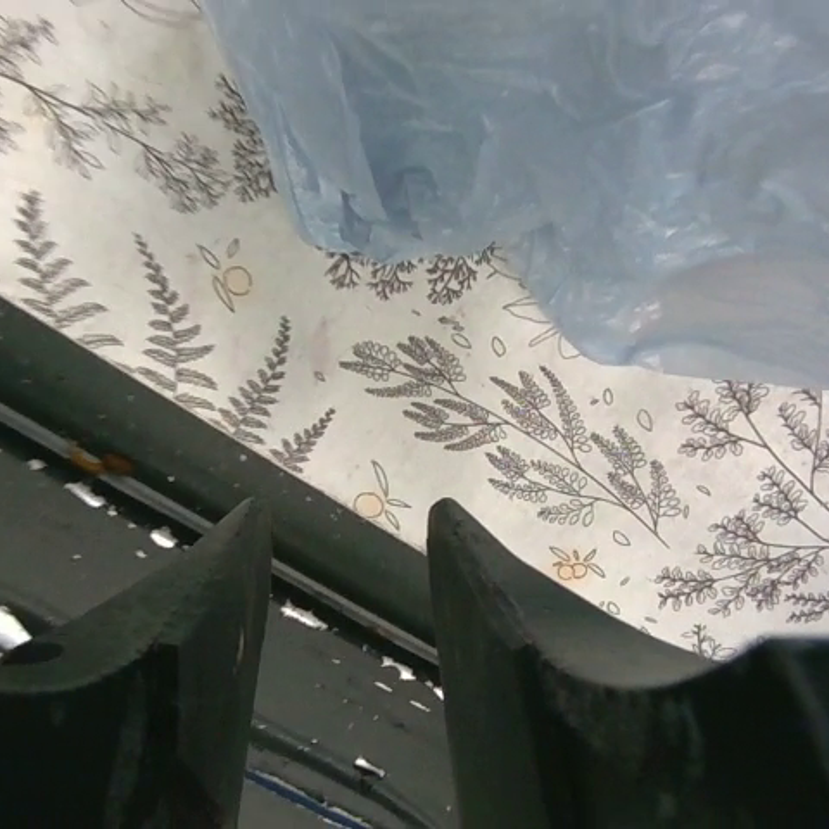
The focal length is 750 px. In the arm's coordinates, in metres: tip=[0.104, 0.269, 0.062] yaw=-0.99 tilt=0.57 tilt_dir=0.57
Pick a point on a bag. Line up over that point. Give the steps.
Bag: pixel (719, 173)
Where the gripper would land: (350, 422)
Offset right in the picture ≈ 0.095 m
Offset up in the picture ≈ 0.065 m
Picture right, in the arm's axes = (cos(yaw), sin(yaw)) = (cos(-0.99), sin(-0.99)) = (0.549, -0.836)
Picture up, in the arm's axes = (-sin(yaw), cos(yaw)) = (0.836, 0.549)
Move = offset right × picture right + offset up × picture up = 0.095 × (0.549, -0.836) + 0.065 × (0.836, 0.549) = (0.106, -0.044) m
New position = tip + move = (0.104, 0.269) + (0.106, -0.044) = (0.210, 0.225) m
Distance to move = √(0.106² + (-0.044)²) = 0.115 m
Lined up to begin with (within 0.02 m)? 0.115 ≥ 0.02, so no
